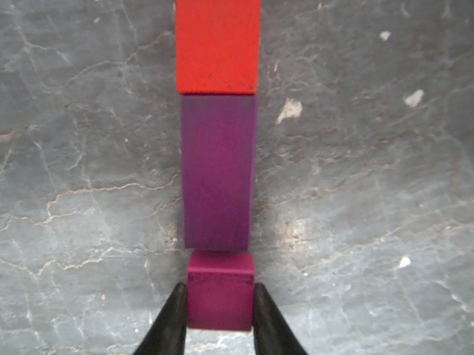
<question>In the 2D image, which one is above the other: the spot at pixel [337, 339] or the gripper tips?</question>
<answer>the gripper tips</answer>
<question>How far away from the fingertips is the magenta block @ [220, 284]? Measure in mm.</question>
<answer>17 millimetres</answer>
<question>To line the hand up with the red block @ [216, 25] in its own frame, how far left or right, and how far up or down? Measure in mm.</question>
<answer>left: 4 millimetres, up: 101 millimetres</answer>
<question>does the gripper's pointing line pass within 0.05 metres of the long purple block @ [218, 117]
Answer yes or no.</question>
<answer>no</answer>
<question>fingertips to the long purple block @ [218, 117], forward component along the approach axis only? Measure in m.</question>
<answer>0.013 metres</answer>
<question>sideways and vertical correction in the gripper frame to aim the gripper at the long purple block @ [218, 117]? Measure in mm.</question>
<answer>left: 3 millimetres, up: 73 millimetres</answer>
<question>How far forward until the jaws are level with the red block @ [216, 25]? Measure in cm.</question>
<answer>2.0 centimetres</answer>
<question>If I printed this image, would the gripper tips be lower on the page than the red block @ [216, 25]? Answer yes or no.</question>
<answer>yes</answer>
